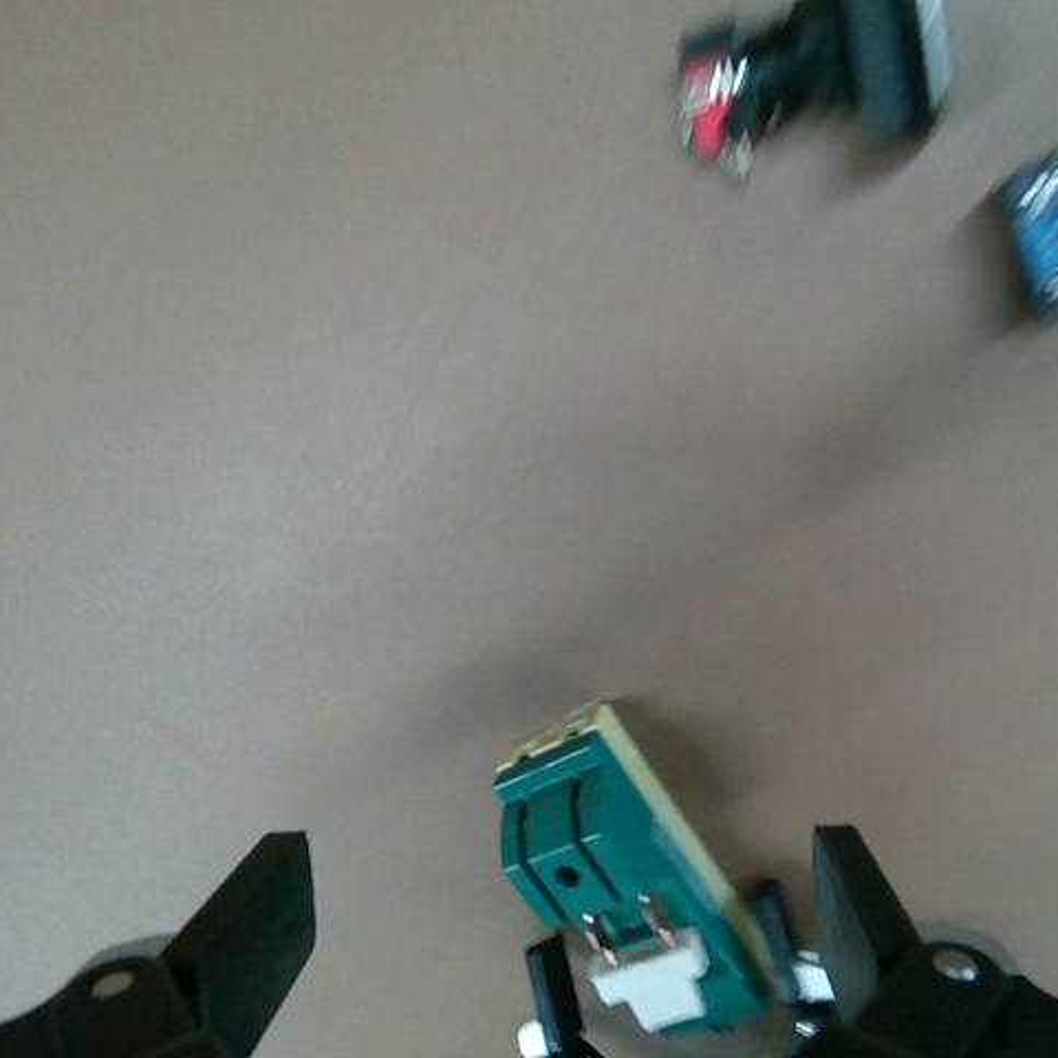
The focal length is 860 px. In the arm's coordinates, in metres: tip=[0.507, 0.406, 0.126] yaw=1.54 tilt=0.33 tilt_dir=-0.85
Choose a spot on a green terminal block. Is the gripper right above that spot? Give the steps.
Green terminal block: pixel (607, 860)
Where the gripper would land: (675, 589)
Gap right in the picture: about -0.014 m
Gap up in the picture: about -0.075 m
Picture right, in the arm's axes = (cos(yaw), sin(yaw)) = (cos(1.54), sin(1.54)) = (0.031, 1.000)
Picture up, in the arm's axes = (-sin(yaw), cos(yaw)) = (-1.000, 0.031)
Move = gap right * picture right + gap up * picture up = -0.014 * (0.031, 1.000) + (-0.075) * (-1.000, 0.031) = (0.075, -0.016) m
Goal = tip + move = (0.507, 0.406) + (0.075, -0.016) = (0.582, 0.390) m
Distance to move = sqrt(0.075^2 + (-0.016)^2) = 0.077 m
Lined up (within 0.02 m)? 0.077 >= 0.02, so no
